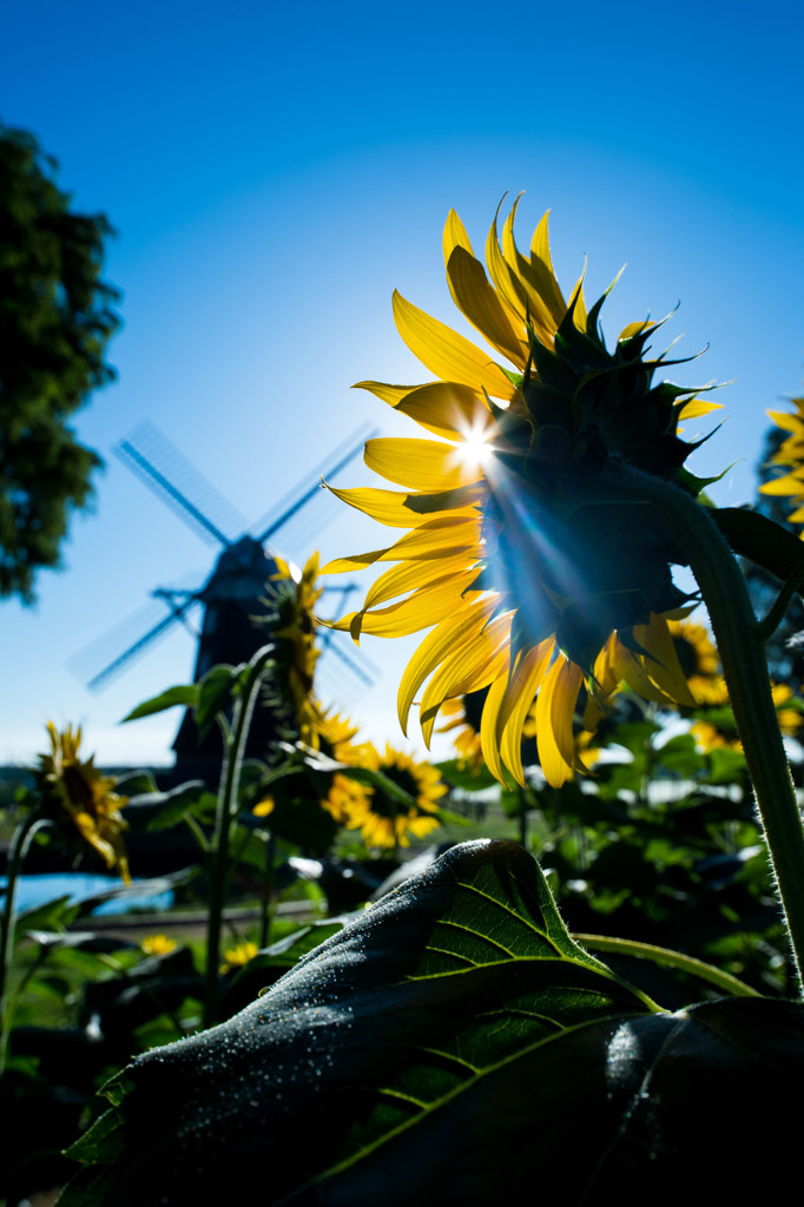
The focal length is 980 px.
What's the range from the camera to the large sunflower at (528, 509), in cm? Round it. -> 43cm
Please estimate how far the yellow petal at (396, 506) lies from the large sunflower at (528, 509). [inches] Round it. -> 3in
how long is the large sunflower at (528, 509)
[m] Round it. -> 0.27m
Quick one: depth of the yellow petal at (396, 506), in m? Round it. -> 0.49m
